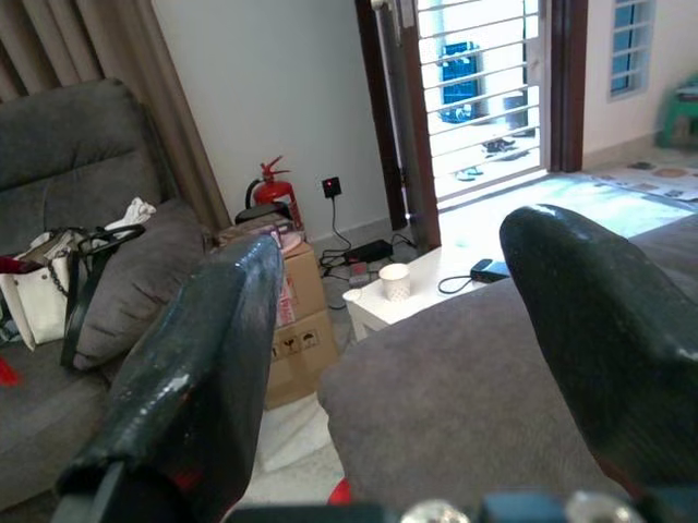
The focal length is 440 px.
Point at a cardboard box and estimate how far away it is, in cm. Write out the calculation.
Position in the image: (301, 300)
Endpoints: (301, 244), (301, 318)
Span in pixels = 318 - 244 = 74 px
True span ≈ 19.2 cm
Distance from the camera = focal length * true span / span in pixels = 440 * 19.2 / 74 = 114.2 cm
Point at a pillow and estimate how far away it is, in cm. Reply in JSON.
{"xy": [144, 275], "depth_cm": 80.0}
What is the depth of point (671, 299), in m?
0.061
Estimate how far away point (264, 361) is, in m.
0.081
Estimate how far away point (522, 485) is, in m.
0.346
